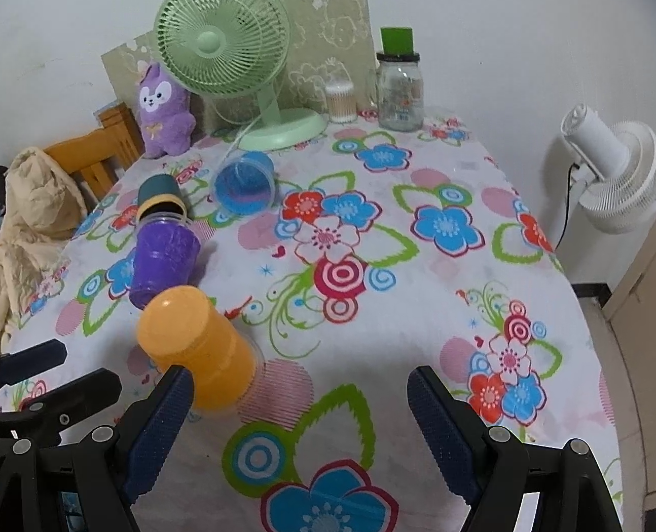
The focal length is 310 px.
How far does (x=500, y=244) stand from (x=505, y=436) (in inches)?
10.70

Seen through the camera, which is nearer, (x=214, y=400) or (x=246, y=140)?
(x=214, y=400)

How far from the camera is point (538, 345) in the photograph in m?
0.21

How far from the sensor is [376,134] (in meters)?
0.50

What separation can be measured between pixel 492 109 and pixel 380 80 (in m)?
0.31

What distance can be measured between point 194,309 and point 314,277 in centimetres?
13.4

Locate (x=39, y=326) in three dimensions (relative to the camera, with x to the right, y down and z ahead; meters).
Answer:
(-0.391, 0.076, 0.282)

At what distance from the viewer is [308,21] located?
47.1cm

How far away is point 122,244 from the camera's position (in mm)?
376

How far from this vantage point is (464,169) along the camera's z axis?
40.2 cm

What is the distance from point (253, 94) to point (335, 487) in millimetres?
691

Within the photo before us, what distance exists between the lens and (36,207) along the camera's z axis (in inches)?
20.18

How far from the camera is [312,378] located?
0.722ft

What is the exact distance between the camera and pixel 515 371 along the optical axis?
0.20m

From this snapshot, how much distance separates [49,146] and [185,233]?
801 mm

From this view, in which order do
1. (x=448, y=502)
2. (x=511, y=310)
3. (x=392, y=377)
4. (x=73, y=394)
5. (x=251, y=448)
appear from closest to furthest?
(x=73, y=394) < (x=448, y=502) < (x=251, y=448) < (x=392, y=377) < (x=511, y=310)

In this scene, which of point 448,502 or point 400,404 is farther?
point 400,404

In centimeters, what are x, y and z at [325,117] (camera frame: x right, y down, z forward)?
(-0.1, -30.3, 58.4)

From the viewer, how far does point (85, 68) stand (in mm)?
473

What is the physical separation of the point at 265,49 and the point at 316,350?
1.304 ft

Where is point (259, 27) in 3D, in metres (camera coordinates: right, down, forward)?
(-0.082, -0.326, 0.323)

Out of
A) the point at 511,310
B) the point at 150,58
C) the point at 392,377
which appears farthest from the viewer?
the point at 150,58

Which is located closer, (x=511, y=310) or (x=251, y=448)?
(x=251, y=448)
